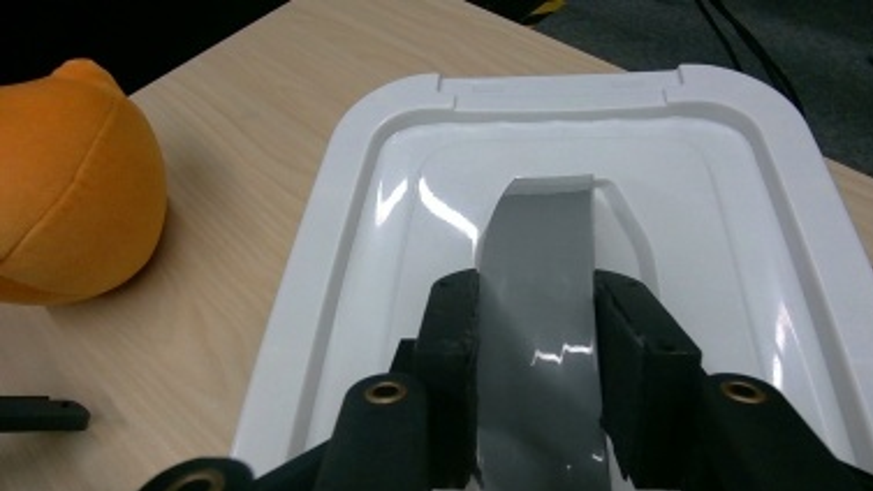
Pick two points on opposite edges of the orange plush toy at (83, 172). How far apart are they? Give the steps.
True size ≈ 14.1 cm
Edge pixels: (83, 61), (83, 297)
Apparent size = 297 - 61 = 236 px
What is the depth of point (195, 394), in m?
0.278
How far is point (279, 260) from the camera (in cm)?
32.2
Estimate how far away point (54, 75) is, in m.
0.289
